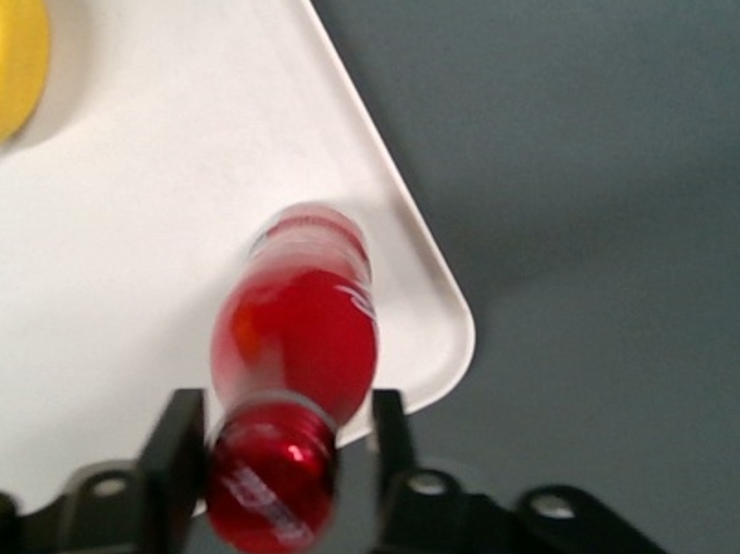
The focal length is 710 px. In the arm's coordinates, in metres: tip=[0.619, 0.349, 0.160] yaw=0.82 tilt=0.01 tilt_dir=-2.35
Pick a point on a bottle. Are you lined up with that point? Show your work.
Bottle: at (298, 329)
Going straight down, the gripper lands at: (277, 427)
Offset right in the picture ≈ 0.003 m
Offset up in the picture ≈ 0.014 m
Picture right, in the arm's axes = (cos(yaw), sin(yaw)) = (cos(0.82), sin(0.82)) = (0.682, 0.731)
Picture up, in the arm's axes = (-sin(yaw), cos(yaw)) = (-0.731, 0.682)
Move = offset right × picture right + offset up × picture up = 0.003 × (0.682, 0.731) + 0.014 × (-0.731, 0.682) = (-0.008, 0.012) m
New position = tip + move = (0.619, 0.349) + (-0.008, 0.012) = (0.611, 0.361) m
Length of the move = √((-0.008)² + 0.012²) = 0.014 m
Lined up (within 0.02 m)? 0.014 < 0.02, so yes
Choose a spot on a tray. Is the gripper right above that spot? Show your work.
Tray: at (94, 274)
Going straight down, the gripper lands at: (277, 427)
Offset right in the picture ≈ -0.095 m
Offset up in the picture ≈ -0.007 m, ignoring height (the point only appears above the landing spot because of the viewpoint)
Picture right, in the arm's axes = (cos(yaw), sin(yaw)) = (cos(0.82), sin(0.82)) = (0.682, 0.731)
Picture up, in the arm's axes = (-sin(yaw), cos(yaw)) = (-0.731, 0.682)
Move = offset right × picture right + offset up × picture up = -0.095 × (0.682, 0.731) + (-0.007) × (-0.731, 0.682) = (-0.060, -0.074) m
New position = tip + move = (0.619, 0.349) + (-0.060, -0.074) = (0.559, 0.275) m
Length of the move = √((-0.060)² + (-0.074)²) = 0.095 m
Lined up (within 0.02 m)? 0.095 ≥ 0.02, so no
